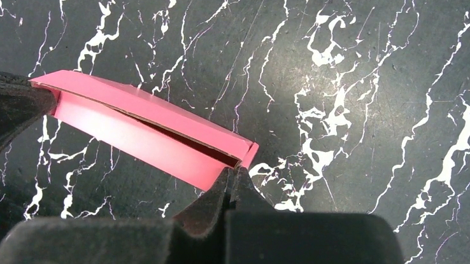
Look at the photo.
How far do I shift left or right to line up with the pink paper box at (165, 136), in cm? 4.0 centimeters to the left
What advance is still needed to bring the fingertips level with the pink paper box, in cm? 2.4 centimeters
